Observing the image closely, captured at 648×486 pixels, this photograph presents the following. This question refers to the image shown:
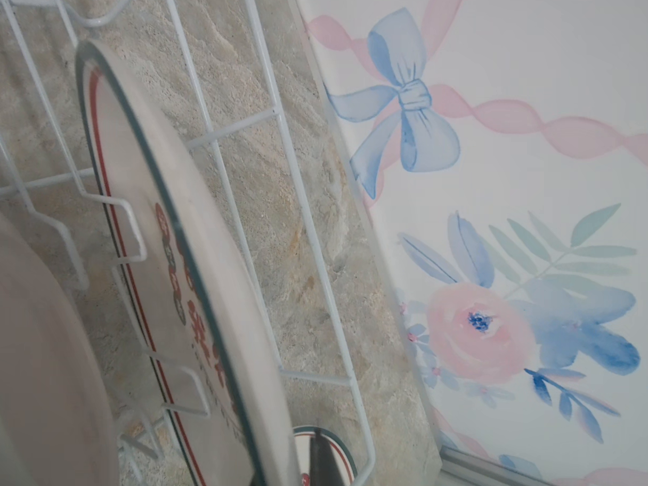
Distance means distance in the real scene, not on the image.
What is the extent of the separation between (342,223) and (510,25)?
0.676ft

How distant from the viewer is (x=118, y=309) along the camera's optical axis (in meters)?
0.22

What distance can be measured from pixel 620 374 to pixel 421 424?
8.99 inches

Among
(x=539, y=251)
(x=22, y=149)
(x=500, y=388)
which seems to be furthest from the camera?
(x=500, y=388)

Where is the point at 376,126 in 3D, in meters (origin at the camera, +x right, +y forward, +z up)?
(0.053, 0.390, 0.115)

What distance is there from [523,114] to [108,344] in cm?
35.3

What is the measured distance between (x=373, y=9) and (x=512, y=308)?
0.32 meters

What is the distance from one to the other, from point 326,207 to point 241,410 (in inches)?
12.30

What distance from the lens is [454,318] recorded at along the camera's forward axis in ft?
1.50

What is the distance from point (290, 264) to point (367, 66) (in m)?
0.20

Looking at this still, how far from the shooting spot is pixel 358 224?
405mm

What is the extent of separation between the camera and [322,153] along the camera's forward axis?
36.5 centimetres

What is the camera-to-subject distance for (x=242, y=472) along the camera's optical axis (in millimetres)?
127

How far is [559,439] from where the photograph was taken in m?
0.46

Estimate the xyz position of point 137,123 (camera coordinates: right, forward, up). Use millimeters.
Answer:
(-36, 66, 21)

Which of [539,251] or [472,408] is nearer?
[539,251]

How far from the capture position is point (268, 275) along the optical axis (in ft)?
1.01

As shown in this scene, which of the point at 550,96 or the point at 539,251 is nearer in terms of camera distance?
the point at 550,96

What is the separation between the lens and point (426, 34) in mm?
325

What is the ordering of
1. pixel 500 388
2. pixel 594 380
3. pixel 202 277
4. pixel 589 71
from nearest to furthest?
pixel 202 277, pixel 589 71, pixel 594 380, pixel 500 388

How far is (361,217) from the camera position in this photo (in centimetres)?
40.9

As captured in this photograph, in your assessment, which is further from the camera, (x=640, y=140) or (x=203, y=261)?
(x=640, y=140)

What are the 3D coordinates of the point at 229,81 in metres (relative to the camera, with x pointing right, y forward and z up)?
(-0.077, 0.287, 0.121)
